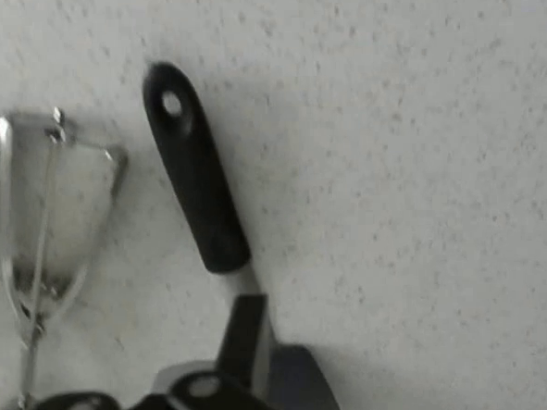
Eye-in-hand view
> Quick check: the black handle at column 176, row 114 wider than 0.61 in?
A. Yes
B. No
A
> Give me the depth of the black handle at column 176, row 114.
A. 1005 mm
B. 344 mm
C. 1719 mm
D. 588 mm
B
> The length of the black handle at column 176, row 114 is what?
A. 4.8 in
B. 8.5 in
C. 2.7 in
A
